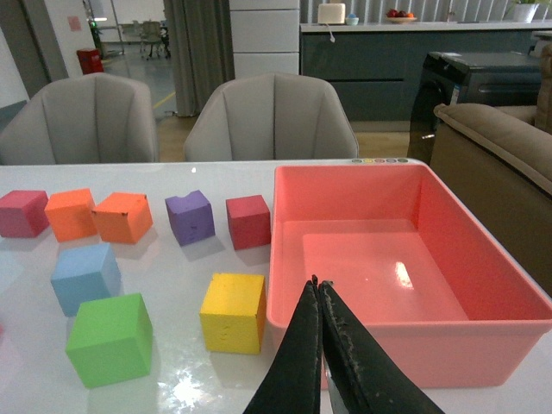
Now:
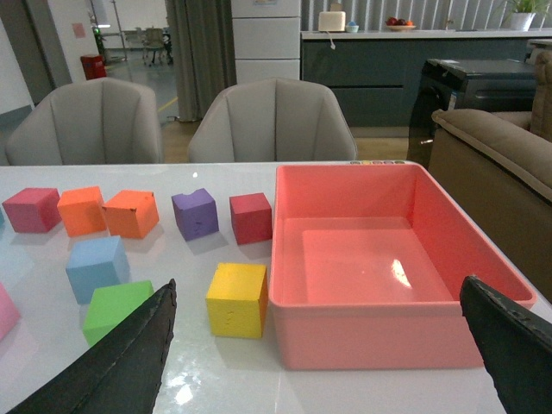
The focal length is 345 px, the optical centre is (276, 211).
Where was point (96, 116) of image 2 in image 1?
[89, 112]
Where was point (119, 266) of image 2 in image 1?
[108, 275]
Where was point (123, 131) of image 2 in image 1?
[117, 128]
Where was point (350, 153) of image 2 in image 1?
[351, 150]
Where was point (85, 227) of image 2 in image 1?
[75, 231]
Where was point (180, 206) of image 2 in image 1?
[174, 210]
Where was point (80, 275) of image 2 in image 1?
[66, 286]
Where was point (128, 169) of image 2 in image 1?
[121, 168]
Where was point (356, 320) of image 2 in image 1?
hidden
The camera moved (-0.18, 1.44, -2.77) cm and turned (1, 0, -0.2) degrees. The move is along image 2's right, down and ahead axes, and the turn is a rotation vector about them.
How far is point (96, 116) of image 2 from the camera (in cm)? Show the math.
Match in image 1: (89, 112)
Lens distortion: small
With the camera's turn undone = (89, 112) rotated by (-1, 0, 0.2) degrees = (90, 118)
Shift in x = 90 - 96 = -6 px, too small to triangulate
Depth ≈ 106.2 cm
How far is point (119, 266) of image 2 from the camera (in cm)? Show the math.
Match in image 1: (108, 275)
Lens distortion: small
With the camera's turn undone = (108, 275) rotated by (-1, 0, 0.2) degrees = (107, 281)
Shift in y = 281 - 266 = 15 px
Pixels from centre = 281 - 211 = 70 px
Depth = (focal length * move down - pixels from centre * move ahead) / shift = (345 * 1.44 - 70 * (-2.77)) / 15 = (496.8 - (-193.9)) / 15 = 690.7 / 15 = 46.0 cm
